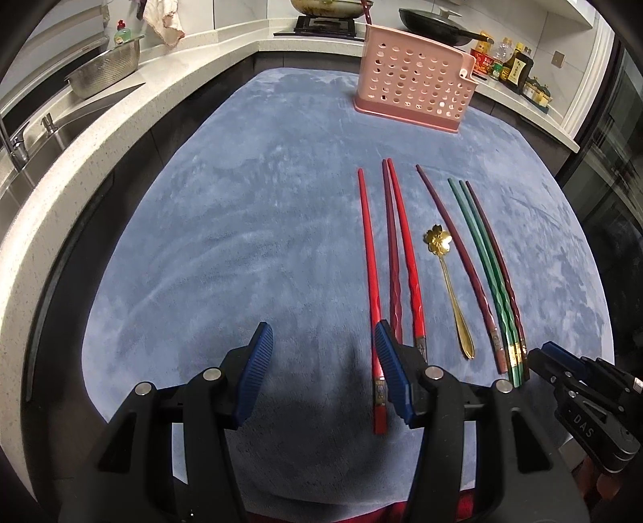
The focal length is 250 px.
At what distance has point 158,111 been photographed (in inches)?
9.87

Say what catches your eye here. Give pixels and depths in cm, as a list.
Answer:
- pink holder [414,93]: 28.5 cm
- gold flower spoon [448,282]: 19.0 cm
- blue-covered desk [241,225]: 20.1 cm
- dark red stick [462,258]: 20.2 cm

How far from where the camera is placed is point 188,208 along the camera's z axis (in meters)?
0.209

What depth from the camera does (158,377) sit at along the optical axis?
0.439 ft

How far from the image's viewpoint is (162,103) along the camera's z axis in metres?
0.252

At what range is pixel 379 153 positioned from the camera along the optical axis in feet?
0.889

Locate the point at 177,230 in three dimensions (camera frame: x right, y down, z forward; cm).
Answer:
(-13.1, -2.8, 19.6)

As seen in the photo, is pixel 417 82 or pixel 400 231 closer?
pixel 400 231

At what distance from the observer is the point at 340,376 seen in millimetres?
149

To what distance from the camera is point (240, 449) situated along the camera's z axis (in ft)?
0.386

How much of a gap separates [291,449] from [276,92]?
1.554ft

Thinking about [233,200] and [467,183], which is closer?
[233,200]

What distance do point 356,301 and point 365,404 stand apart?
0.240 feet

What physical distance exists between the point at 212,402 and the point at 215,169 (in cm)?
24.2

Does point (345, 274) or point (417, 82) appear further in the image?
point (417, 82)

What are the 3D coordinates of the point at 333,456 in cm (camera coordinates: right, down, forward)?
(0.7, 12.3, 12.1)

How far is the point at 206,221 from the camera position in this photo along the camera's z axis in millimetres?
202

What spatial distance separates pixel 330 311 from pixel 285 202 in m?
0.108
